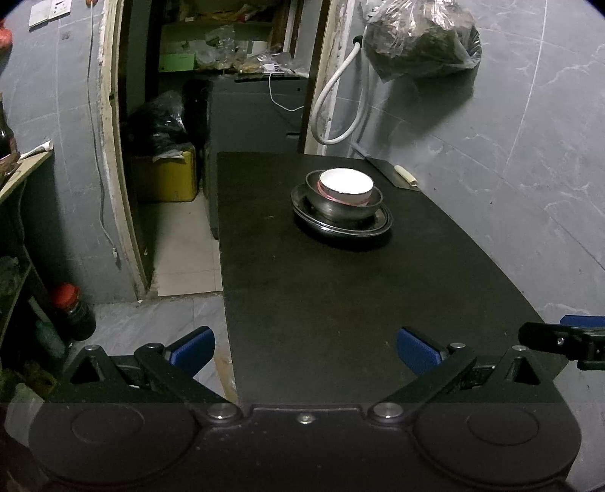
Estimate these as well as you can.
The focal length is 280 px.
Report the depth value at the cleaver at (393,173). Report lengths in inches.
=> 27.1 in.
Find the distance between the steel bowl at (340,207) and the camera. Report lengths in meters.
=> 0.398 m.
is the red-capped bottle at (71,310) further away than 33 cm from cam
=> Yes.
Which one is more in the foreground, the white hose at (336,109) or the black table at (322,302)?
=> The black table.
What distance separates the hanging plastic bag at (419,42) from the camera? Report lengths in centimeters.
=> 39.6 cm.
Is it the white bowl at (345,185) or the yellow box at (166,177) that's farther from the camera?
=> The yellow box.
